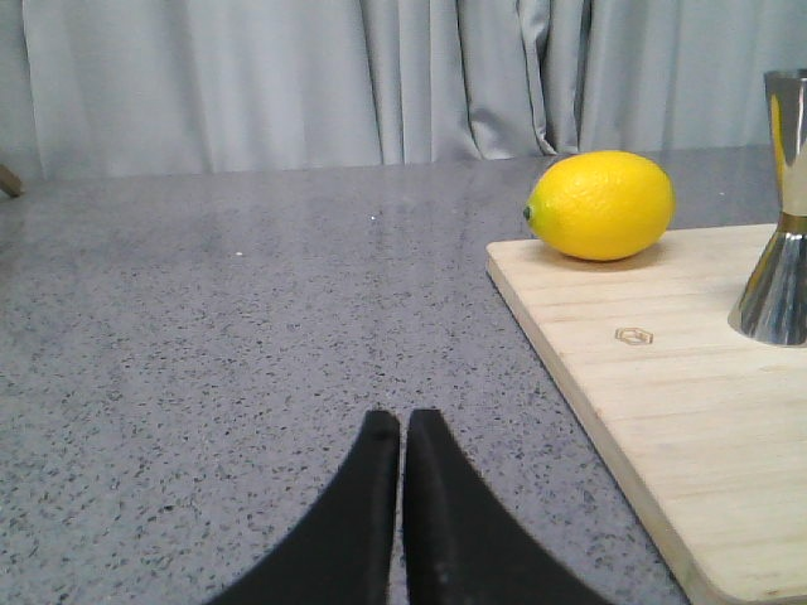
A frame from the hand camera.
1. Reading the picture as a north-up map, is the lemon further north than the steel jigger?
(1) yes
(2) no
1
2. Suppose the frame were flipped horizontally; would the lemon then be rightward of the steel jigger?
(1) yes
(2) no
1
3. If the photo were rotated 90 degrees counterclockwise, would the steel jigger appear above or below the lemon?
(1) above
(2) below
1
